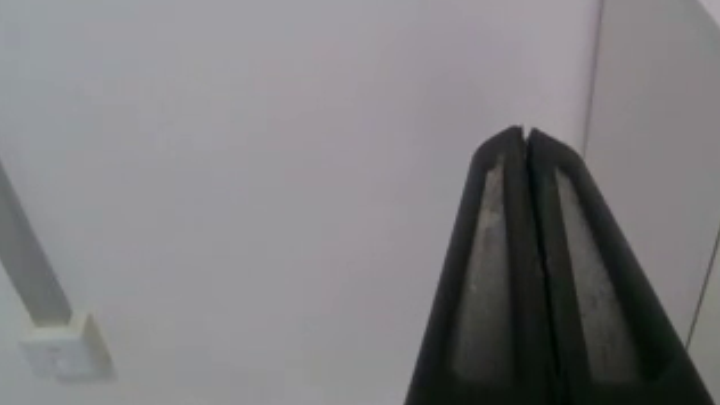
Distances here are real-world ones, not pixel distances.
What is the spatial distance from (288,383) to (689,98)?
0.584 metres

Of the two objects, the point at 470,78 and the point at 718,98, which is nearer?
the point at 718,98

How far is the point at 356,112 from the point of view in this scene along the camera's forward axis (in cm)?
64.6

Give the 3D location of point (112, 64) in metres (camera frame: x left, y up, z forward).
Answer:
(0.193, 0.110, 0.622)

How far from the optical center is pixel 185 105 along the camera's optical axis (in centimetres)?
64.4

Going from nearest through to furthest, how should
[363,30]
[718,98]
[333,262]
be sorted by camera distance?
[718,98]
[363,30]
[333,262]

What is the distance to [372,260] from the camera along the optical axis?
2.450ft

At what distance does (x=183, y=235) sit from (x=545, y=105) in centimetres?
35.5

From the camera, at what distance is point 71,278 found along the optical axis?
759 mm

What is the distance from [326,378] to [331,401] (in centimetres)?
3.9

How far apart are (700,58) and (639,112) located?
4.71 inches

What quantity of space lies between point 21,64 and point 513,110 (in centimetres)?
39.8

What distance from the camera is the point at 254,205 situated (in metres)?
0.705

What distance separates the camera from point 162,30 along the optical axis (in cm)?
60.4

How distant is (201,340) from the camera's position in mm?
813

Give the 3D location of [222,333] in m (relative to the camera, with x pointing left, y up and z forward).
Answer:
(0.139, -0.136, 0.806)

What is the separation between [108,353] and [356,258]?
28.7 cm

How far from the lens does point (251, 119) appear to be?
2.134ft

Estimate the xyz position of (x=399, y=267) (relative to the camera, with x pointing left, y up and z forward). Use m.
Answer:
(-0.042, -0.065, 0.752)

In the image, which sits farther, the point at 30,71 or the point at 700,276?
the point at 30,71

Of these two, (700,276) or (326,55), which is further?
(326,55)

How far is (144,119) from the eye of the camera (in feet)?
2.138

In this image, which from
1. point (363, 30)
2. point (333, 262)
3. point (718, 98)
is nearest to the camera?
point (718, 98)
